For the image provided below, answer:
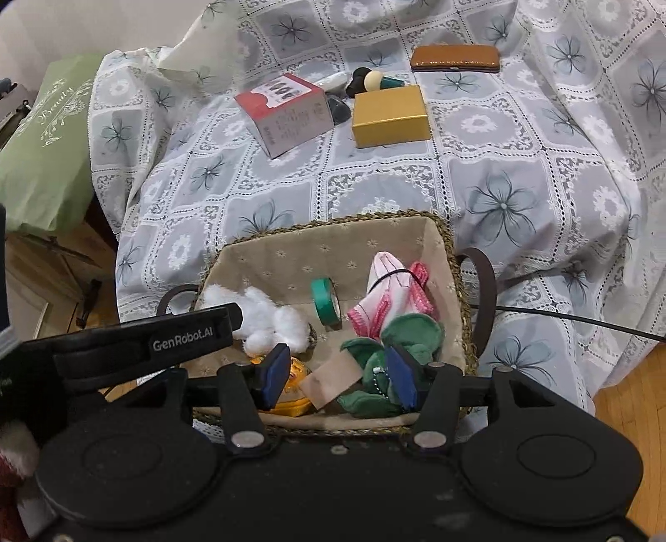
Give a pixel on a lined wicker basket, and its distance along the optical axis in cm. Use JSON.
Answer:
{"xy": [333, 246], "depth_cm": 30.2}

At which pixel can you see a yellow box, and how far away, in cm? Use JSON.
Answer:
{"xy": [389, 115], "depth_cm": 30.9}

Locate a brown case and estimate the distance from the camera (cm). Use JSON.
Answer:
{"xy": [454, 58], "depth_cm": 39.3}

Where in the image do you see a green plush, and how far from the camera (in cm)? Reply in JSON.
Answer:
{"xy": [418, 333], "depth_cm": 22.7}

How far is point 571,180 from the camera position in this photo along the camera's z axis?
0.232 metres

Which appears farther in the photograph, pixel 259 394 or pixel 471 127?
pixel 471 127

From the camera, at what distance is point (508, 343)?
9.29 inches

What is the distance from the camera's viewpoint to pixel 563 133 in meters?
0.255

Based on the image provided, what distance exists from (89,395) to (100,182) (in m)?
0.490

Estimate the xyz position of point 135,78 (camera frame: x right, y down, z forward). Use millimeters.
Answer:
(-412, -401, 437)

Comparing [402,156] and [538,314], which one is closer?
[538,314]

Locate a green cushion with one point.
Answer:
(46, 142)

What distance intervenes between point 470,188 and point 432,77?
270 mm

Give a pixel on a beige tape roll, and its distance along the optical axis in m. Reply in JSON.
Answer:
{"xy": [333, 380], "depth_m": 0.223}

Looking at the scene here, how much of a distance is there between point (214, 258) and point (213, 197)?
0.102m

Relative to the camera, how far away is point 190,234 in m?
0.351

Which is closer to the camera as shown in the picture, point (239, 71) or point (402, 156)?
point (402, 156)

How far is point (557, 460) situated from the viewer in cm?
4.5

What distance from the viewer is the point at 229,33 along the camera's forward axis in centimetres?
44.8

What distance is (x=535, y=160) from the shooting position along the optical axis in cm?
25.3

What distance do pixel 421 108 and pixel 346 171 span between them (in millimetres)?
114

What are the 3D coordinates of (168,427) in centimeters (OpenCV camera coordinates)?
(-4.0, 3.6, 5.9)

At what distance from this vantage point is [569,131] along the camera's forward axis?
25.7 cm
